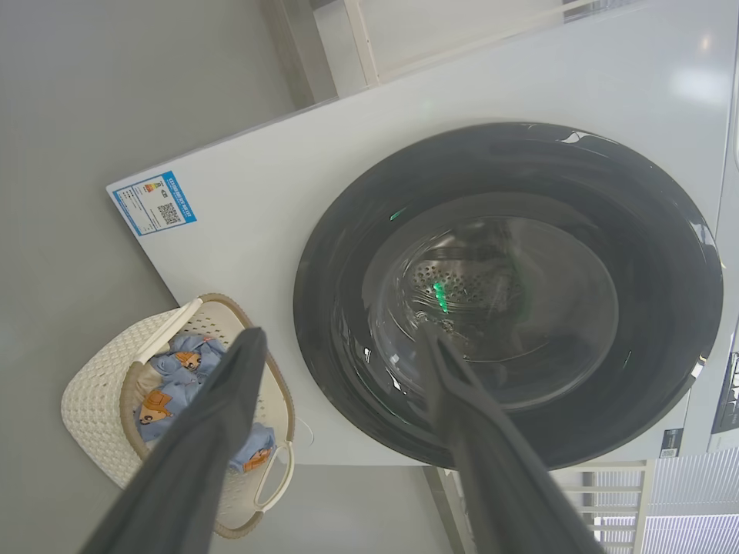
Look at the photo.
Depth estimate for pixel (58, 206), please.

roughly 42.8 centimeters

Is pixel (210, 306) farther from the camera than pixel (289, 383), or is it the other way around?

pixel (289, 383)

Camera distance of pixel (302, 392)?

roughly 59.6 centimeters

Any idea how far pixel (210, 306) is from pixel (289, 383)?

roughly 18.2 centimeters

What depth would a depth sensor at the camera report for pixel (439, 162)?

roughly 36.6 centimeters

